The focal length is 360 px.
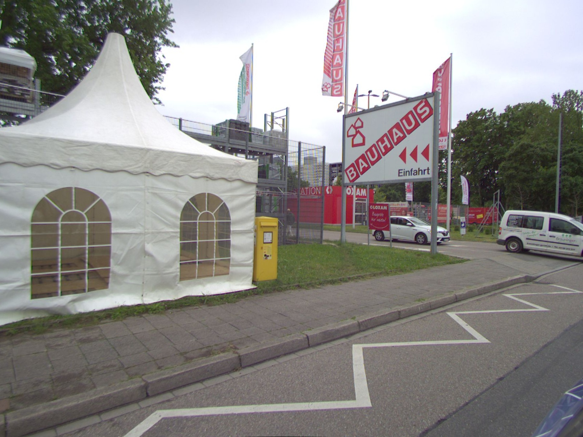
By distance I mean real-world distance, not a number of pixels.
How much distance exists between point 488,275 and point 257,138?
28.2 ft

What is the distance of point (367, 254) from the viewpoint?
11.6 m

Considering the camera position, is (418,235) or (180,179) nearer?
(180,179)

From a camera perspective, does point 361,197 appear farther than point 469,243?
Yes

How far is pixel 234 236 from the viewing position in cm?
658

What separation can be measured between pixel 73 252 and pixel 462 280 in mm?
9181

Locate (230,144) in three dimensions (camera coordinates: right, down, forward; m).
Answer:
(-2.18, -2.53, 12.78)

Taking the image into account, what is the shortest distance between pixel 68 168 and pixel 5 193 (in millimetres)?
771

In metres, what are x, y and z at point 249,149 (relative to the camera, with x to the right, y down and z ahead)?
(-1.55, -2.46, 13.24)

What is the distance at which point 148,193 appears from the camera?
5551 millimetres

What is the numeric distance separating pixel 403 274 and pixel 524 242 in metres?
9.57

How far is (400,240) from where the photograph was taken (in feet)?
67.4

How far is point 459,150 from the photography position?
71.0 m

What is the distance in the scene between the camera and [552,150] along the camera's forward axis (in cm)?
4896

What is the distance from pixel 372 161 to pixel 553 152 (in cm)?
4131

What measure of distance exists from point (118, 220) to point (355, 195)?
31.3 m

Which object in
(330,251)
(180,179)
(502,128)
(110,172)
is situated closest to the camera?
(110,172)

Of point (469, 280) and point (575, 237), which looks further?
point (575, 237)

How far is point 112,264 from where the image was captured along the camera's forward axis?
5.28 m

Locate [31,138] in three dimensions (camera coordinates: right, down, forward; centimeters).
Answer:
(-335, -99, 459)

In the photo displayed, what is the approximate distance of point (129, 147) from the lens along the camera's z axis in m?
5.37

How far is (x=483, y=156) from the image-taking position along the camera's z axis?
67217 millimetres

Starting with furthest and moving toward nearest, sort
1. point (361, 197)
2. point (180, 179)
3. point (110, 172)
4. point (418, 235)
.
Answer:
point (361, 197)
point (418, 235)
point (180, 179)
point (110, 172)
